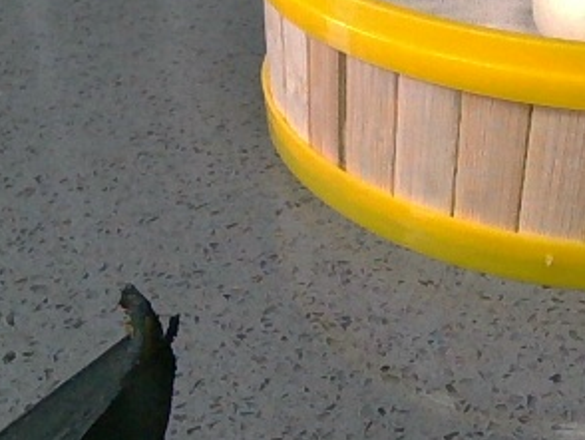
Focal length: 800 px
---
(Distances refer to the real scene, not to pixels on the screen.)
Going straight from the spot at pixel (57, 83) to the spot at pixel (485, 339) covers 202 millimeters.
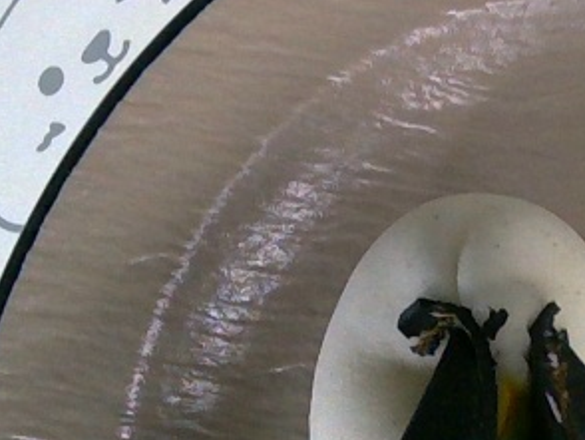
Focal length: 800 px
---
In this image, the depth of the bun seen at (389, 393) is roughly 98 millimeters.
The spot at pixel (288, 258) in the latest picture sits 157 millimeters from the camera.
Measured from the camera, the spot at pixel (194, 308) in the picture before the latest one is 209 millimeters away.
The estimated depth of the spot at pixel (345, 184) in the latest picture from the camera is 155 millimeters.
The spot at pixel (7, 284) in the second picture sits 162 millimeters from the camera.
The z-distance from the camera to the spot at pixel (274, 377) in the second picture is 154 millimeters.
